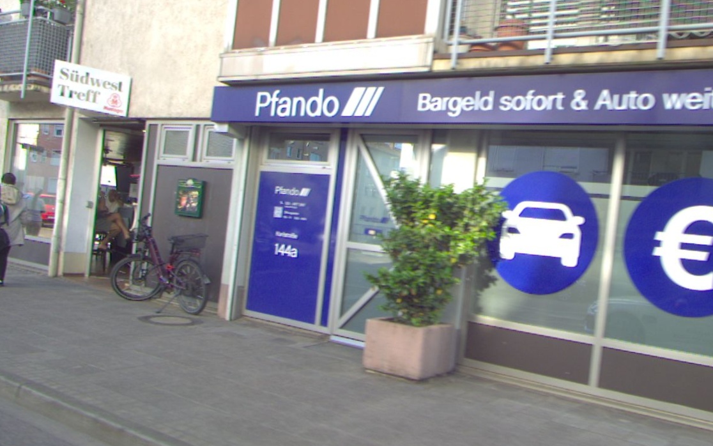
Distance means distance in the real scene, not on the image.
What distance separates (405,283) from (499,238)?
3.79ft

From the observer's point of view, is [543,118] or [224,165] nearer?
[543,118]

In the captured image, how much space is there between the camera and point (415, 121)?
6448mm

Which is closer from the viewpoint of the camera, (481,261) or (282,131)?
(481,261)

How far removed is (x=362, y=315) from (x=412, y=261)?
165 cm

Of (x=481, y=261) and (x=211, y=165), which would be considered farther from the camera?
(x=211, y=165)

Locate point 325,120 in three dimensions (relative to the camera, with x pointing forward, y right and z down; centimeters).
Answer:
(719, -33, -110)

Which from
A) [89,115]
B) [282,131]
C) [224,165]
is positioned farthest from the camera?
[89,115]

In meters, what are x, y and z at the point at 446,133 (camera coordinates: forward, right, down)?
(7.08, 1.02, -0.96)

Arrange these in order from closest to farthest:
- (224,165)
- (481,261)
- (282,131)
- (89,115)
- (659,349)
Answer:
(659,349), (481,261), (282,131), (224,165), (89,115)

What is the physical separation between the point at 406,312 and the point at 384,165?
1.93 meters

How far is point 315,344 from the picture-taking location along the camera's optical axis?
292 inches

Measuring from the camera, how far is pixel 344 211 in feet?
25.0

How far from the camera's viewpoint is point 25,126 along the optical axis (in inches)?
496

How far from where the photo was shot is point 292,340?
24.8 ft

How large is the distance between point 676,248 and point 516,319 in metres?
1.68

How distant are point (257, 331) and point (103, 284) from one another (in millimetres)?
4107

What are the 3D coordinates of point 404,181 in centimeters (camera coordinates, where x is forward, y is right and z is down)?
(646, 49, -41)

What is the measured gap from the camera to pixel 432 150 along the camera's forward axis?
274 inches

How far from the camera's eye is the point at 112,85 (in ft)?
33.0

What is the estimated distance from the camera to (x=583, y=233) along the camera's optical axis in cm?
587

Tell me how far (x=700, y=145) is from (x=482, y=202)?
2.25 metres

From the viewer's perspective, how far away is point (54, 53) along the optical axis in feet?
36.3
